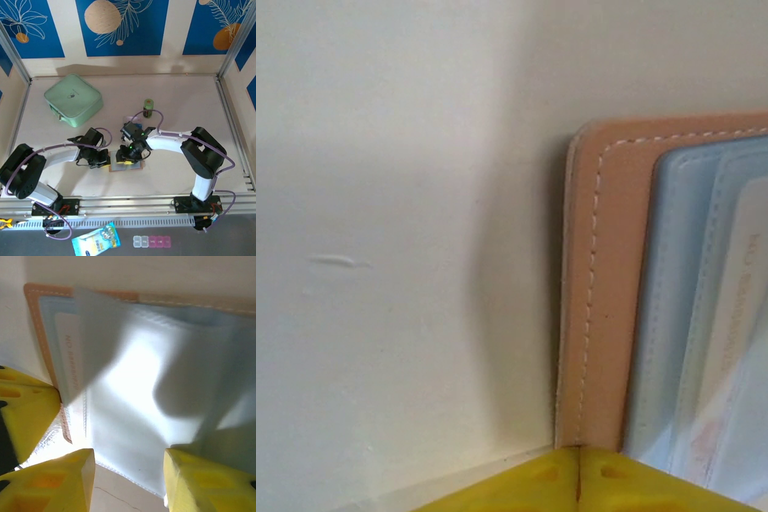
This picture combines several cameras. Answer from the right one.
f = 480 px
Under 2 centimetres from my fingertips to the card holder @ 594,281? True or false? false
